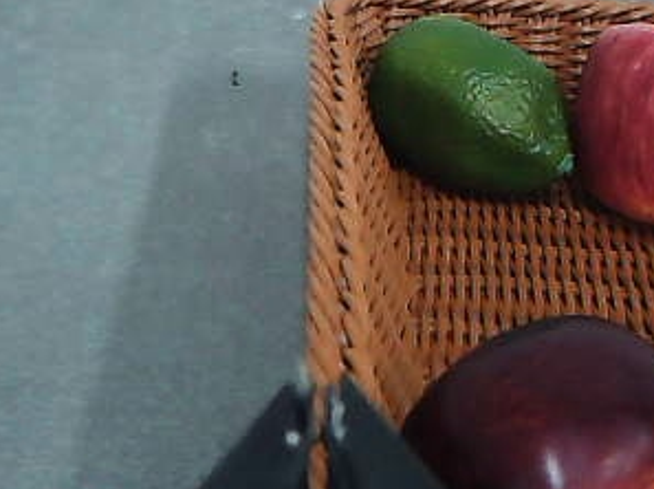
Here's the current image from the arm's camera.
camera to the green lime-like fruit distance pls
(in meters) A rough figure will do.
About 0.35 meters.
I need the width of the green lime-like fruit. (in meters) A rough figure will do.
About 0.08 meters.
